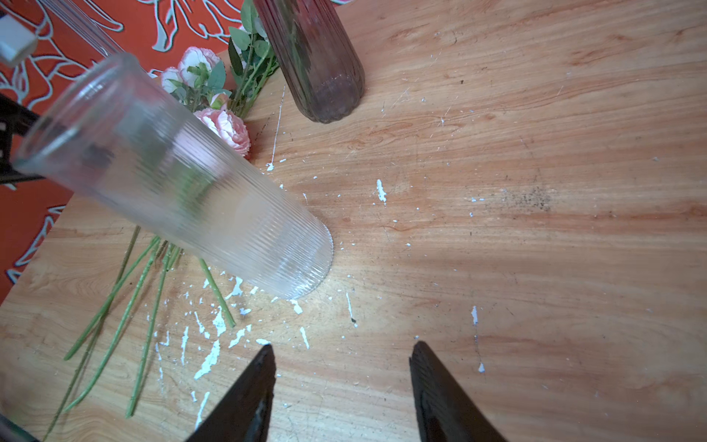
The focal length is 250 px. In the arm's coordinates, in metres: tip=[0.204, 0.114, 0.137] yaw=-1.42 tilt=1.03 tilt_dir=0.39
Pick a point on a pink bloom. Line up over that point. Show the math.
Pink bloom: at (219, 120)
Spot straight below the gripper: (402, 358)
Gap right in the picture ≈ -0.213 m
Gap up in the picture ≈ 0.282 m
Picture right, in the arm's axes = (cos(yaw), sin(yaw)) = (cos(-1.42), sin(-1.42)) = (0.150, -0.989)
Picture up, in the arm's axes = (-sin(yaw), cos(yaw)) = (0.989, 0.150)
Move = gap right · picture right + gap up · picture up = -0.213 · (0.150, -0.989) + 0.282 · (0.989, 0.150) = (0.247, 0.253) m
New position = tip + move = (0.204, 0.114) + (0.247, 0.253) = (0.451, 0.367) m
Length of the move = √(0.247² + 0.253²) = 0.354 m
Lined up before the move (within 0.02 m)? 0.354 ≥ 0.02, so no
